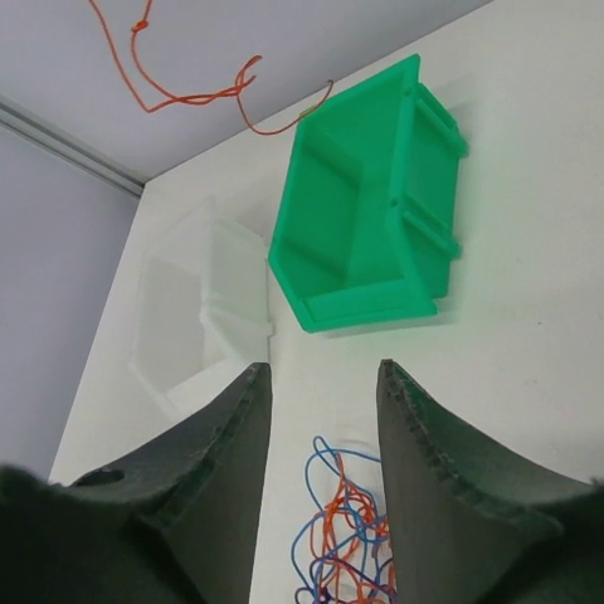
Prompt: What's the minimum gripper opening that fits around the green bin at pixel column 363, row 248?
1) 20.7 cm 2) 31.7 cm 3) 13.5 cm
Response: 3

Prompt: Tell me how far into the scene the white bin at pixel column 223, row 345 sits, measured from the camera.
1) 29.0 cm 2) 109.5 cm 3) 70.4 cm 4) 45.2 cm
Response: 4

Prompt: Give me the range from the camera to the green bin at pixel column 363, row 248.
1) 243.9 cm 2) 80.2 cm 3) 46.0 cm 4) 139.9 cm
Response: 3

